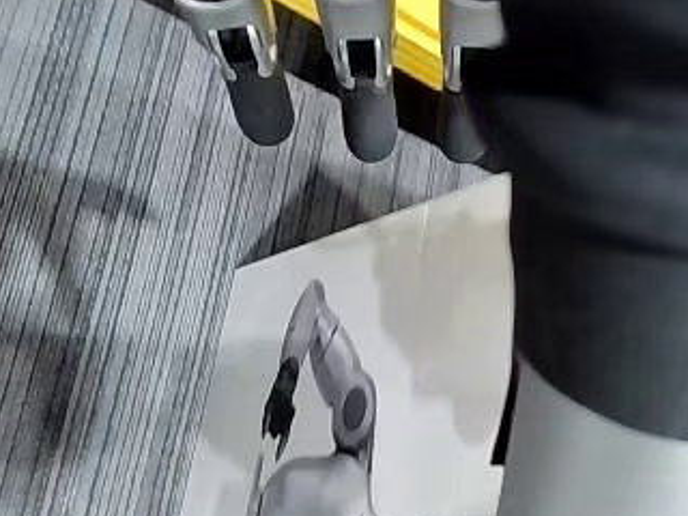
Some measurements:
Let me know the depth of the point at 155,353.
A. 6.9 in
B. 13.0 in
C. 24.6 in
C

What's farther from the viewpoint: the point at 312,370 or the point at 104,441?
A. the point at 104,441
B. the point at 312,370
A

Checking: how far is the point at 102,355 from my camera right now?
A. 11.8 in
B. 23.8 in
B

